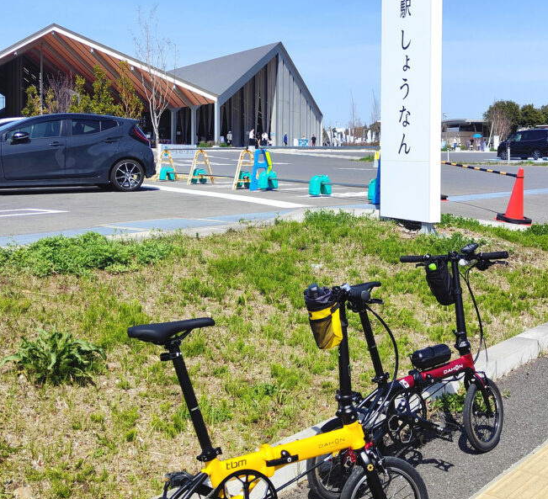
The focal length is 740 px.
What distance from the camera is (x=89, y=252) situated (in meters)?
6.32

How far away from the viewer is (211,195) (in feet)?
51.1

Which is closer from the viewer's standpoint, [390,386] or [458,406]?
[390,386]

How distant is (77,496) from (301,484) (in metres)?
1.18

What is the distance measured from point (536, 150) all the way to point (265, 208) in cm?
2991

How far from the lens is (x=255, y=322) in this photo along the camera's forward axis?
585 cm

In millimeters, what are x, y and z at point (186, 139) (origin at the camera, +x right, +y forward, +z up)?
(-7411, 62279, 9347)

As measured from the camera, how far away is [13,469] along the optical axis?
3551 millimetres

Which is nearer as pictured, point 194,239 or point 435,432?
point 435,432

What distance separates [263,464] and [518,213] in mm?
9710

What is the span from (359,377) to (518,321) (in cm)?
229

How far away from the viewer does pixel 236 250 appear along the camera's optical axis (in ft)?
24.7

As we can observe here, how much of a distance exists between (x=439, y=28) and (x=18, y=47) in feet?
136

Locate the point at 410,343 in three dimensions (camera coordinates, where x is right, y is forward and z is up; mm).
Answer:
(1088, 5881, -751)

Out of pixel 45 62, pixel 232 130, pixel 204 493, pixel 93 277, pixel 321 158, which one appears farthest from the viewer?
pixel 232 130

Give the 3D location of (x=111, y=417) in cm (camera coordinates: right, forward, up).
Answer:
(-91, 415, -94)

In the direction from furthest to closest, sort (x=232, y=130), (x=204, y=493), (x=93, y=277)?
(x=232, y=130) > (x=93, y=277) > (x=204, y=493)

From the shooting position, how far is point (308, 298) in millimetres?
3289

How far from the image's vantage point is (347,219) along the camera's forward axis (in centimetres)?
953

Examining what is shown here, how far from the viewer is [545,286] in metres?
7.82

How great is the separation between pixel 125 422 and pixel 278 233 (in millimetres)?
4443

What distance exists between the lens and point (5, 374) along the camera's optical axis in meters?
4.28

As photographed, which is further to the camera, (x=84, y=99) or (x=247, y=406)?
(x=84, y=99)
